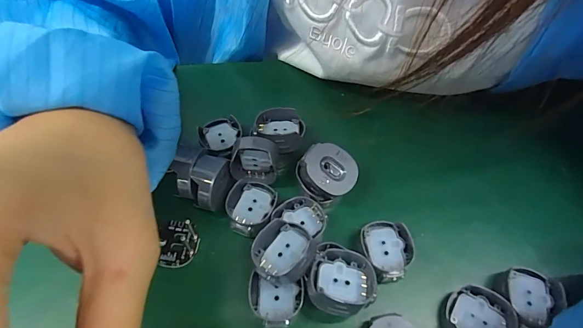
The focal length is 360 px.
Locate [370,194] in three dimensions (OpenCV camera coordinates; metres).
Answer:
(0.044, 0.017, 0.201)

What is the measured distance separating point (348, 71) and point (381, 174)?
0.064 meters

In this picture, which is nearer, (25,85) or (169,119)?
(25,85)

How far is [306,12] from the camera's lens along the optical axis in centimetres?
21.0

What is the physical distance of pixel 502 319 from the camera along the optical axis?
6.34 inches

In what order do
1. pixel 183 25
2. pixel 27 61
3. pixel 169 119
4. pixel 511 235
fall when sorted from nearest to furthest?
pixel 27 61
pixel 169 119
pixel 511 235
pixel 183 25

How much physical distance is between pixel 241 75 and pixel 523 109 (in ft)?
0.616

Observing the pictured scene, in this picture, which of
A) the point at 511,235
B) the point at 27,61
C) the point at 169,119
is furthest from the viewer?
the point at 511,235

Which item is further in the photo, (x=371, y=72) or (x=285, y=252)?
(x=371, y=72)

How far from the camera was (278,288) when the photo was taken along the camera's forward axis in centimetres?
16.9

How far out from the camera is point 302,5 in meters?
0.208

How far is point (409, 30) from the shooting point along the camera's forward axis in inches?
6.94

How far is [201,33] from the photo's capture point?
0.263 meters

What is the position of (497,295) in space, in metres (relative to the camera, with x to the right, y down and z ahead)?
(0.093, 0.060, 0.164)

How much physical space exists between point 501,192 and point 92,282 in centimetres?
20.3

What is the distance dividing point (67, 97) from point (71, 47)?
0.018 meters

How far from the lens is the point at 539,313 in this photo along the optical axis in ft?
0.539

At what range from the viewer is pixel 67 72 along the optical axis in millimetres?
124

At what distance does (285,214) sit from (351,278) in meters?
0.047

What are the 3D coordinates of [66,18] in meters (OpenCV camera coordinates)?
(-0.114, -0.073, 0.184)

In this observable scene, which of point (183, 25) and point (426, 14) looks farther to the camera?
point (183, 25)

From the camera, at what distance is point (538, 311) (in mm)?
165
